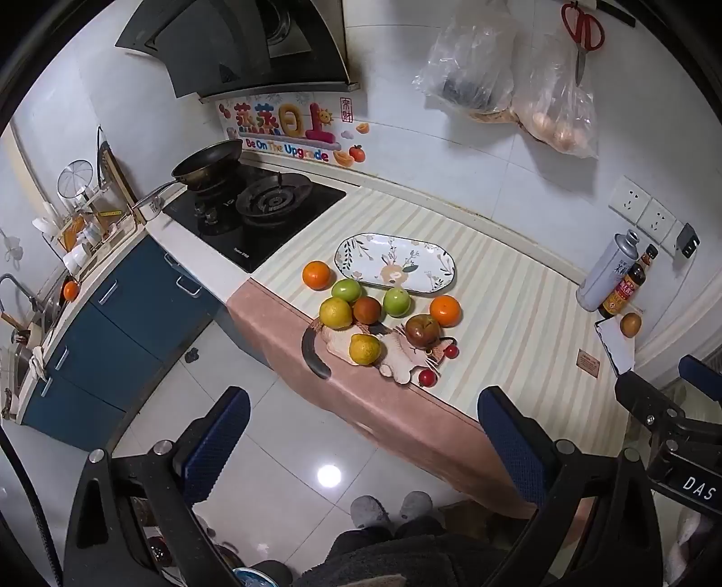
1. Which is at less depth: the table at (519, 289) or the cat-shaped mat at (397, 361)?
cat-shaped mat
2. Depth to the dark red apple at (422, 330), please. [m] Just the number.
0.499
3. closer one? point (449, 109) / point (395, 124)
point (449, 109)
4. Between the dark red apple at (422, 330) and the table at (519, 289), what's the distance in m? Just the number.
0.306
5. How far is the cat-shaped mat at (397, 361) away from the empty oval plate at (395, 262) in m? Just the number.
0.249
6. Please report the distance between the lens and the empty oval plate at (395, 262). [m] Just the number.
0.652
